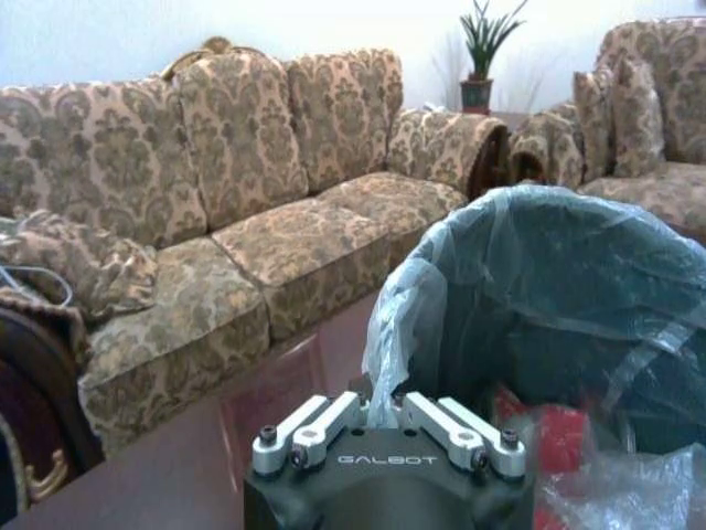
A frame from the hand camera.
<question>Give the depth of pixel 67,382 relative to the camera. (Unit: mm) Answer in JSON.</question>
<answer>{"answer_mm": 955}</answer>
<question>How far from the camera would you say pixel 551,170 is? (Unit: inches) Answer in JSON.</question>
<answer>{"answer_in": 70.5}</answer>
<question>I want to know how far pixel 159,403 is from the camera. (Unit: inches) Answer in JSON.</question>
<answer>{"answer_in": 41.3}</answer>
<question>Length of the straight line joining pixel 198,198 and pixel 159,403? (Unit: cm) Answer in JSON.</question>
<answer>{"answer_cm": 78.1}</answer>
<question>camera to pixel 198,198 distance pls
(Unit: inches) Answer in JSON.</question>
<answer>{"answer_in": 63.2}</answer>
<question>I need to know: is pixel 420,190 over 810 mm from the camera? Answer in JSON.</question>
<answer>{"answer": true}</answer>
